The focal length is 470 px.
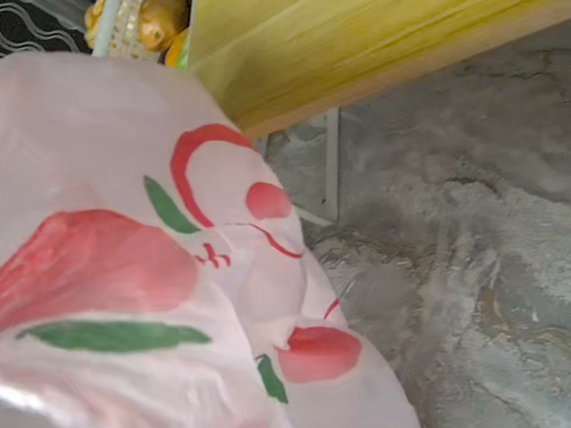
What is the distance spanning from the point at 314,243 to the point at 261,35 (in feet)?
0.63

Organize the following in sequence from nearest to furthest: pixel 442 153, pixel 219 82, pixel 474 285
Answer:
pixel 219 82
pixel 474 285
pixel 442 153

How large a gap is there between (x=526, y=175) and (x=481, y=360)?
11.6cm

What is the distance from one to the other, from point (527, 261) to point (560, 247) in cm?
1.9

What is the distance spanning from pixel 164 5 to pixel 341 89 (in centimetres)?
40.0

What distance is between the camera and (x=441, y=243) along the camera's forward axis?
34.2cm

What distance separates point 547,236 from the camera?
0.30m

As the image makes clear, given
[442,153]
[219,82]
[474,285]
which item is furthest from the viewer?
[442,153]

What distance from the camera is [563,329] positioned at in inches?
11.14

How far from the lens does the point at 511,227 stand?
1.037ft

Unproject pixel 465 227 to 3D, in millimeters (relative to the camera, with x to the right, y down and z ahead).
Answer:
(122, 10, 334)

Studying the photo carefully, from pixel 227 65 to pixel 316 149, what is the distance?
171mm

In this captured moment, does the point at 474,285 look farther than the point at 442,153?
No

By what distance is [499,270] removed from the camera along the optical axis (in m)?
0.31

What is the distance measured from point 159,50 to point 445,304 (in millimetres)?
418

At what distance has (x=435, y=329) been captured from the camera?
1.079ft

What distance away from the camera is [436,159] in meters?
0.36

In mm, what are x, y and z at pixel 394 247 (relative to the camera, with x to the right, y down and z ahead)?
(81, 25, 364)

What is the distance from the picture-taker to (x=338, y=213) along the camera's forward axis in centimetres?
40.6

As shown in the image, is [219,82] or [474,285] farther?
[474,285]

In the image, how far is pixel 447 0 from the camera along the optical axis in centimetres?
19.5

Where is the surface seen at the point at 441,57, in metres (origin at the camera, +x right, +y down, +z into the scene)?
(0.061, -0.058, 0.196)
